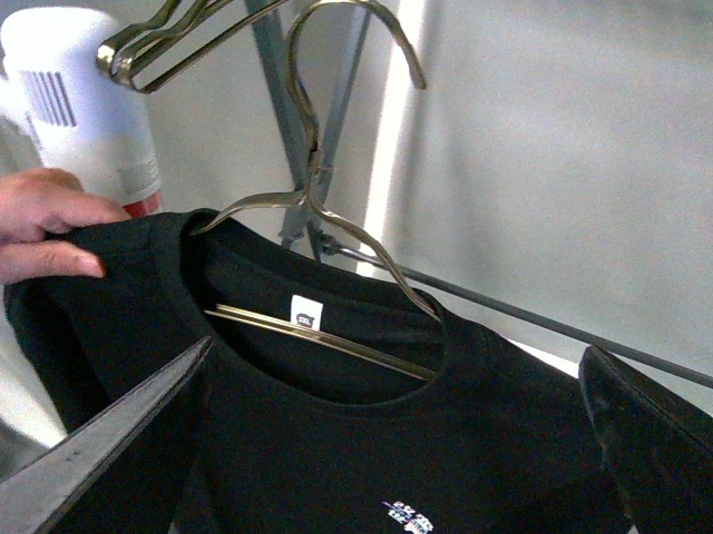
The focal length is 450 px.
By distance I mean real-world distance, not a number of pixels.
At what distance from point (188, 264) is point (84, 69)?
254 mm

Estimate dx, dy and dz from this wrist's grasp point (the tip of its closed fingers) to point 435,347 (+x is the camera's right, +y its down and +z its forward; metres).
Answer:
(0.035, 0.020, 0.146)

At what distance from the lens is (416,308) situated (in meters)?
0.23

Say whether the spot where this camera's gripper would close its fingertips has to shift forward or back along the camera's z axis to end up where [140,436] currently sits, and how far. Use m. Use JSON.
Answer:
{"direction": "back", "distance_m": 0.031}

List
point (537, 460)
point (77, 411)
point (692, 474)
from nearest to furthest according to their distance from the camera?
1. point (692, 474)
2. point (537, 460)
3. point (77, 411)

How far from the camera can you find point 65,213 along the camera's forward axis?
0.27 m

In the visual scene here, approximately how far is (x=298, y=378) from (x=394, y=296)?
3.87 inches

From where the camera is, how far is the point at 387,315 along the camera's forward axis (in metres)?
0.24

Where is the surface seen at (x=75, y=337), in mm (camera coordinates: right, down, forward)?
(-225, 51, 352)

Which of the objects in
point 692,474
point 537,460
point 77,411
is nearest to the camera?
point 692,474

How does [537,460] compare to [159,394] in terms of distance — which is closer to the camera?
[159,394]

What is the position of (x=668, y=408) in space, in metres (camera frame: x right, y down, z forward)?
(0.054, 0.023, 0.076)

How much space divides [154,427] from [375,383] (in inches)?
7.85

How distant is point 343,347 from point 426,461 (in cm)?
9.9

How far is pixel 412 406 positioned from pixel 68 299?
0.25 meters

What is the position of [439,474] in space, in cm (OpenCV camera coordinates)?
(5.5, 13.2, 29.1)

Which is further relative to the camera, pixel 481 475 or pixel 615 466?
pixel 481 475

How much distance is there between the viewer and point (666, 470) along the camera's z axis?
7.5cm

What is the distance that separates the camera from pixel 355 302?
0.25 meters

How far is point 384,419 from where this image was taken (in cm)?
27.4

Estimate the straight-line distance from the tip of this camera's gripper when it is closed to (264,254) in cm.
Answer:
16.7

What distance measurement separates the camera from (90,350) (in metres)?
0.35

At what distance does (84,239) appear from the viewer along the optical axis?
0.27 metres

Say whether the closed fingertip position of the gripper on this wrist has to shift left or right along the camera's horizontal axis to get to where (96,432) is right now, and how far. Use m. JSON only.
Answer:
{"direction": "left", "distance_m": 0.049}

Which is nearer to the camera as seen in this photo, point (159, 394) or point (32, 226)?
point (159, 394)

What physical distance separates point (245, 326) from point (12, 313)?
201mm

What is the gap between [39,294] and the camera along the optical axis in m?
0.32
